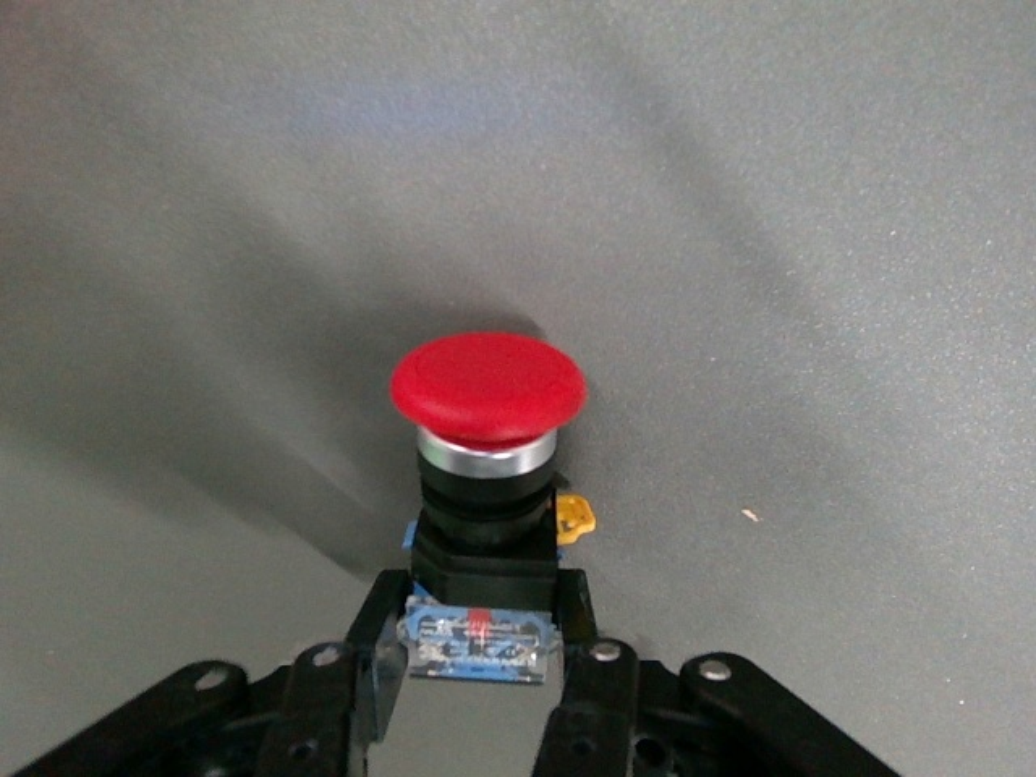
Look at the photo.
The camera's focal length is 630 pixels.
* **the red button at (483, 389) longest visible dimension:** 3.7 centimetres.
